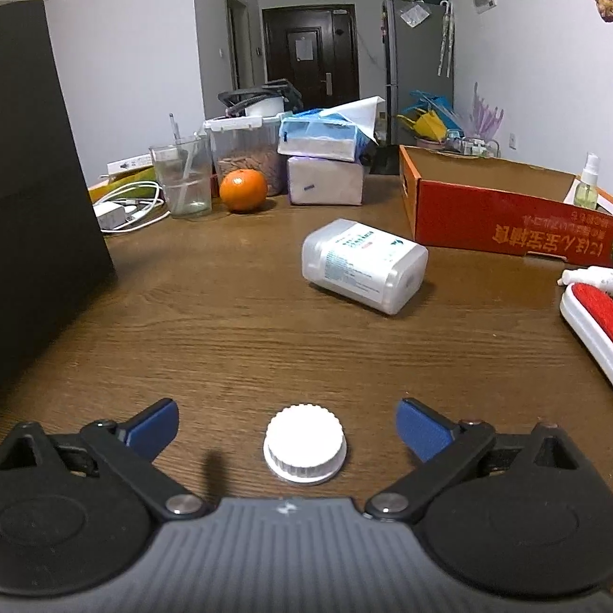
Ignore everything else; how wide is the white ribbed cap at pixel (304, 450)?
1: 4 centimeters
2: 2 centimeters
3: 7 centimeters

1

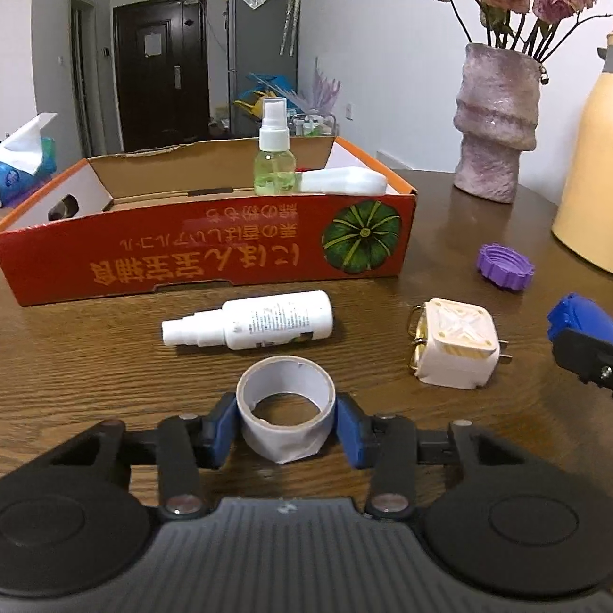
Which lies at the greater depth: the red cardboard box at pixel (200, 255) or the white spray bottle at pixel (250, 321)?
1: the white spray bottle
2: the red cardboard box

2

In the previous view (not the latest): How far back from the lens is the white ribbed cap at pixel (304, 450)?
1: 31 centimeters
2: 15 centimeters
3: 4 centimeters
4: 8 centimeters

2

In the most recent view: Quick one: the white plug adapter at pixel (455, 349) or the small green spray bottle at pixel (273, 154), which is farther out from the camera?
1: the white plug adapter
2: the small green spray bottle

2

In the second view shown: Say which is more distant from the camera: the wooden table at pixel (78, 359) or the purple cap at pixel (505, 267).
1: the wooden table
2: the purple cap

2

